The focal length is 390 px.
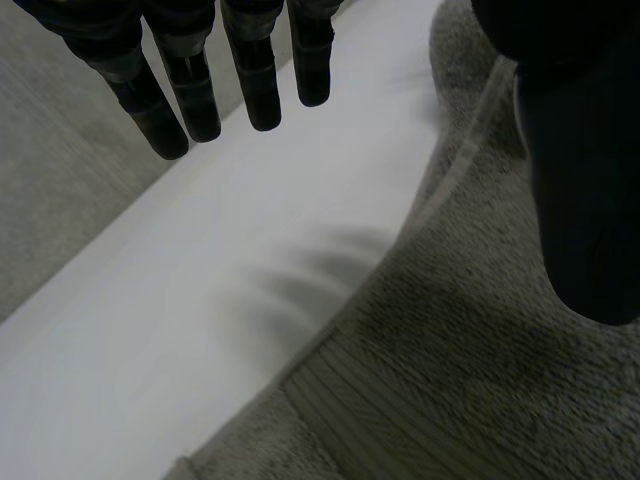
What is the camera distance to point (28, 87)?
1.713ft

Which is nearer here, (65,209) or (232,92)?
(65,209)

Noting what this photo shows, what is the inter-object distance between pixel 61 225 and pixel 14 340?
0.583 feet

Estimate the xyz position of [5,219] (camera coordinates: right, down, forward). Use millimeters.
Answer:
(-427, -32, 526)

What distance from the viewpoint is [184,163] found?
2.054 feet

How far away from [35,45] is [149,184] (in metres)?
0.229

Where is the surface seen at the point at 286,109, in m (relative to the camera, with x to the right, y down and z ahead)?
(-0.048, -0.186, 0.544)

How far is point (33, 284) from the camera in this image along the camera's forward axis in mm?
554

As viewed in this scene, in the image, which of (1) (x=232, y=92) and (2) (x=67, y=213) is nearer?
(2) (x=67, y=213)

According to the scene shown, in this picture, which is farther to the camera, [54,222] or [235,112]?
[235,112]

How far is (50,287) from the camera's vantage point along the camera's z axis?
53.9cm

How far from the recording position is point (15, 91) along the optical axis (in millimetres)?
514

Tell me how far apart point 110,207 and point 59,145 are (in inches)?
4.28

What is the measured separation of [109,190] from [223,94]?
0.849 feet

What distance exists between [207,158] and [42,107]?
230 millimetres

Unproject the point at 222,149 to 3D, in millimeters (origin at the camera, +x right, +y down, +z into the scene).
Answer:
(-142, -135, 564)

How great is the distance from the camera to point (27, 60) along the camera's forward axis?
517 millimetres

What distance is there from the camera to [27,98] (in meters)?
0.523

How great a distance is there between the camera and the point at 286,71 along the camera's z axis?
71.4cm

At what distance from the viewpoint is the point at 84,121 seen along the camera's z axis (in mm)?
569

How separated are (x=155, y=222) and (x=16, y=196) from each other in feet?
0.701
